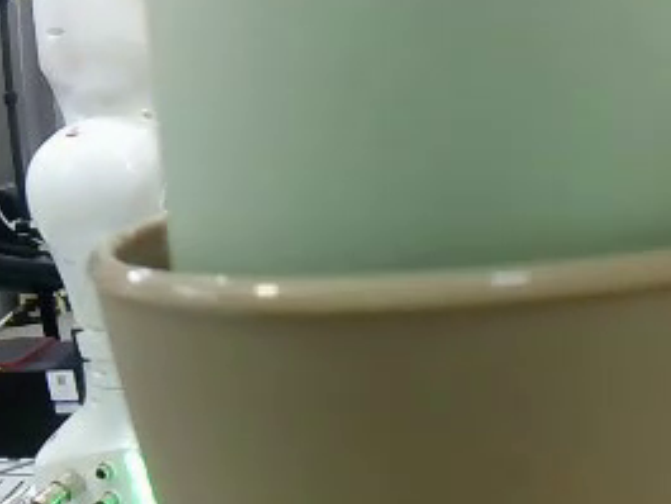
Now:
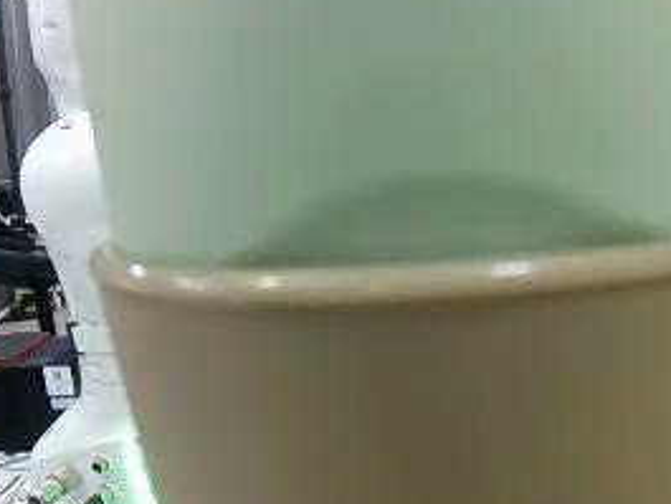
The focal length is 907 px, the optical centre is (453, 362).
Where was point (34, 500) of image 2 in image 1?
out of view
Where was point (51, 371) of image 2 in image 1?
[55, 375]
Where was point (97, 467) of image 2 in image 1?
[101, 473]
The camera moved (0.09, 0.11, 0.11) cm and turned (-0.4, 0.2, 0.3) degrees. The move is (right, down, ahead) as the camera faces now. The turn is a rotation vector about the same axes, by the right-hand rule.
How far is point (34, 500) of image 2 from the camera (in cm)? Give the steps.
Match in image 1: out of view, so can't triangulate
Estimated depth: about 77.9 cm
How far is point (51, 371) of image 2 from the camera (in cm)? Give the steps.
Match in image 1: (55, 375)
Lens distortion: too large to triangulate
Estimated depth: about 219.8 cm
